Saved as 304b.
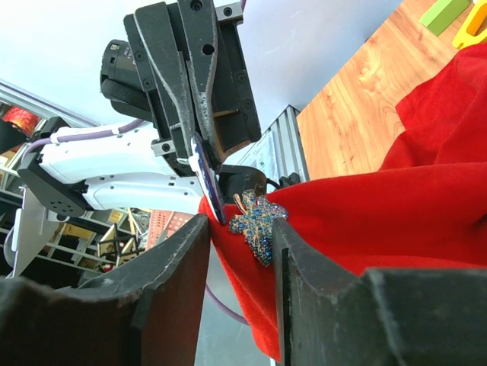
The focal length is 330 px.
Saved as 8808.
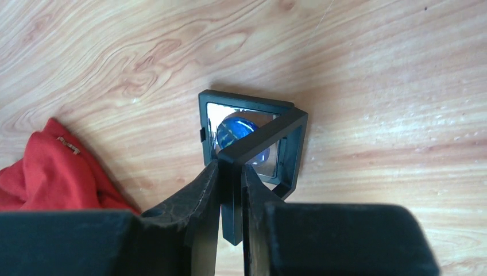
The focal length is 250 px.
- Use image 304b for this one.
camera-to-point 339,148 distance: 52.1 centimeters.
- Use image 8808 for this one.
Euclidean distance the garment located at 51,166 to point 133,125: 10.2 centimeters.
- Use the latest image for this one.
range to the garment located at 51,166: 25.2 centimeters.
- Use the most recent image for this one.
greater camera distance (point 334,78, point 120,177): Point 120,177.
